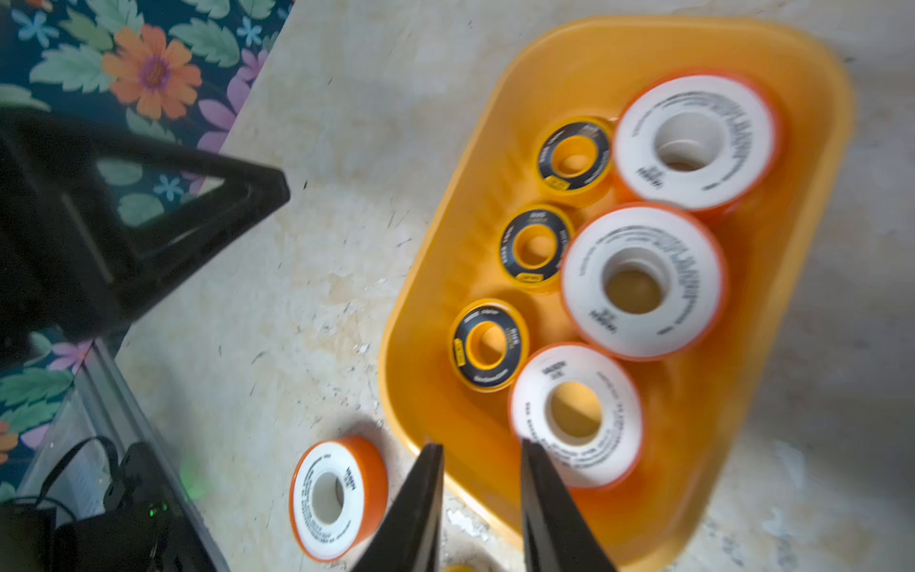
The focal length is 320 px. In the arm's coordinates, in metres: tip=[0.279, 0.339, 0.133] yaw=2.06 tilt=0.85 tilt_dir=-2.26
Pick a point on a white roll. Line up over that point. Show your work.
White roll: pixel (595, 459)
Spot straight below the gripper: (529, 431)
Gap right in the image ≈ 0.030 m
Gap up in the image ≈ -0.010 m
Image right, in the arm's axes = (cos(yaw), sin(yaw)) = (cos(2.06), sin(2.06)) = (-0.470, 0.883)
Image up, in the arm's axes = (-sin(yaw), cos(yaw)) = (-0.883, -0.470)
Move = gap right * image right + gap up * image up = 0.030 * (-0.470, 0.883) + (-0.010) * (-0.883, -0.470) = (-0.005, 0.031) m
Goal = tip + move = (0.279, 0.339) + (-0.005, 0.031) = (0.274, 0.370) m
Length of the move = sqrt((-0.005)^2 + 0.031^2) = 0.031 m
Lined up to begin with (within 0.02 m)? 0.031 >= 0.02, so no
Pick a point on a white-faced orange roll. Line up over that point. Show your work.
White-faced orange roll: pixel (697, 134)
Spot straight below the gripper: (529, 431)
Gap right in the image ≈ 0.093 m
Gap up in the image ≈ 0.136 m
Image right, in the arm's axes = (cos(yaw), sin(yaw)) = (cos(2.06), sin(2.06)) = (-0.470, 0.883)
Image up, in the arm's axes = (-sin(yaw), cos(yaw)) = (-0.883, -0.470)
Move = gap right * image right + gap up * image up = 0.093 * (-0.470, 0.883) + 0.136 * (-0.883, -0.470) = (-0.164, 0.018) m
Goal = tip + move = (0.279, 0.339) + (-0.164, 0.018) = (0.115, 0.357) m
Length of the move = sqrt((-0.164)^2 + 0.018^2) = 0.165 m
Lined up to begin with (within 0.02 m)? 0.165 >= 0.02, so no
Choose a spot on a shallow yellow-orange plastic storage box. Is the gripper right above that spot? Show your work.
Shallow yellow-orange plastic storage box: pixel (589, 66)
Spot straight below the gripper: (529, 431)
Gap right in the image ≈ 0.047 m
Gap up in the image ≈ 0.191 m
Image right, in the arm's axes = (cos(yaw), sin(yaw)) = (cos(2.06), sin(2.06)) = (-0.470, 0.883)
Image up, in the arm's axes = (-sin(yaw), cos(yaw)) = (-0.883, -0.470)
Move = gap right * image right + gap up * image up = 0.047 * (-0.470, 0.883) + 0.191 * (-0.883, -0.470) = (-0.191, -0.048) m
Goal = tip + move = (0.279, 0.339) + (-0.191, -0.048) = (0.088, 0.291) m
Length of the move = sqrt((-0.191)^2 + (-0.048)^2) = 0.197 m
Lined up (within 0.02 m)? 0.197 >= 0.02, so no
